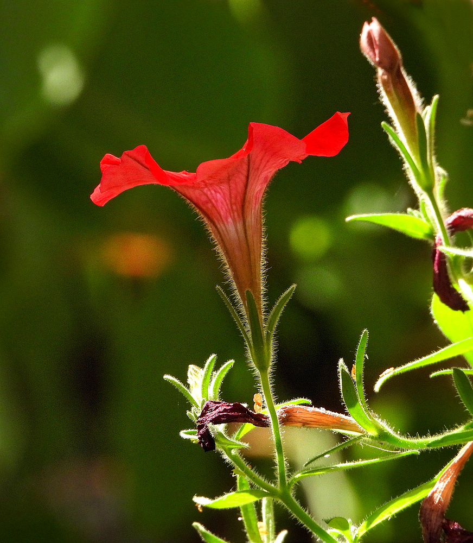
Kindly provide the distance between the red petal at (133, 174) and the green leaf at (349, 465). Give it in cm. Somewhere around 6.8 centimeters.
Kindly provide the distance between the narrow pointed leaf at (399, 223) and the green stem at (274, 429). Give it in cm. Somewhere around 4.8 centimeters.
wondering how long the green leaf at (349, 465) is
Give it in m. around 0.024 meters
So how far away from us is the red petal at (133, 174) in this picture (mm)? The red petal at (133, 174) sits about 170 millimeters away.
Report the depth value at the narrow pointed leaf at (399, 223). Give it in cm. It's about 17.7 centimeters away.
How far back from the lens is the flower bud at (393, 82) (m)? Maybe 0.174 meters.
